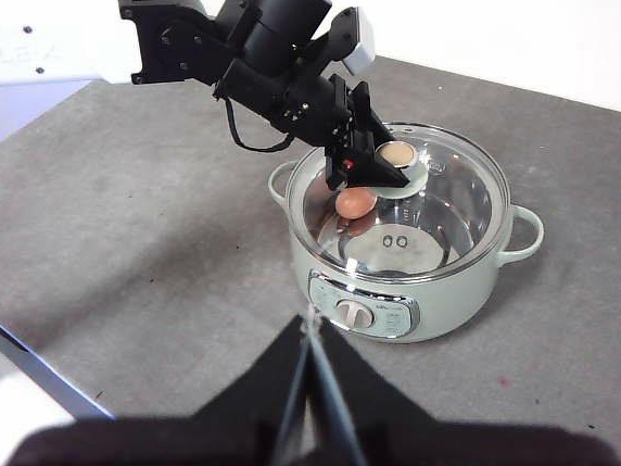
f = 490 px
Range to the reddish-brown egg at pixel x=356, y=200 (mm)?
602
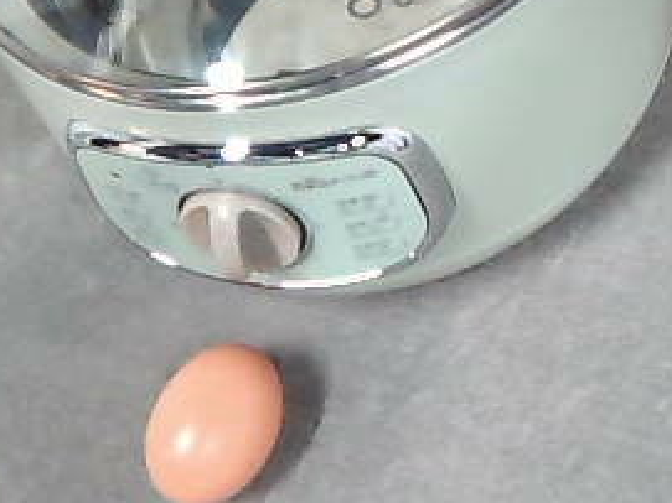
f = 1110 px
Range to the egg at pixel x=212, y=427 (mm)?
373
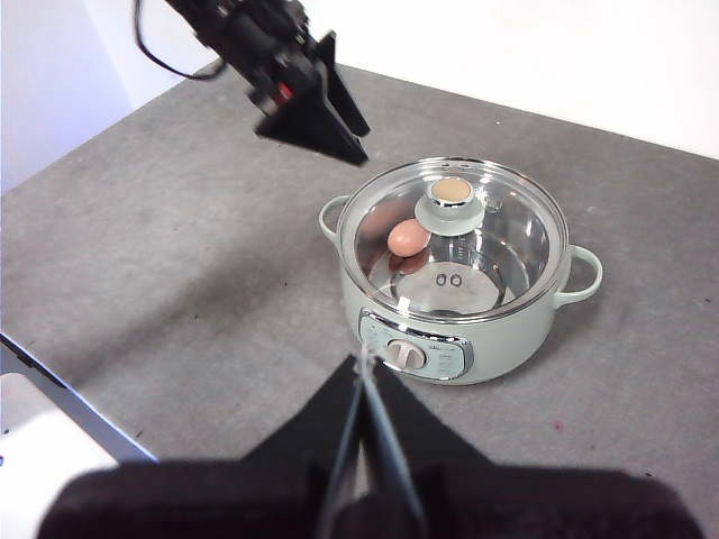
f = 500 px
Range to the spot at pixel x=698, y=44 (mm)?
672
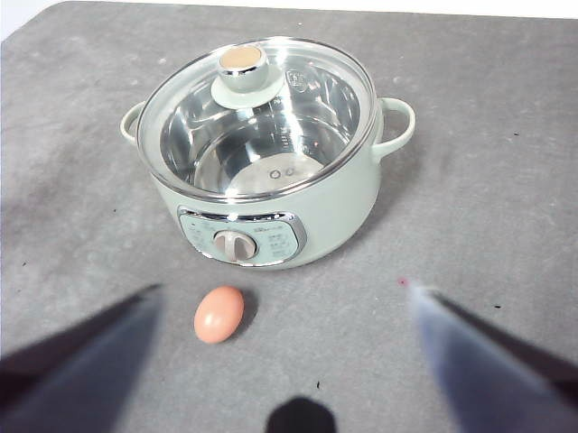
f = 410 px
Range to the pot at pixel x=272, y=212 (mm)?
345
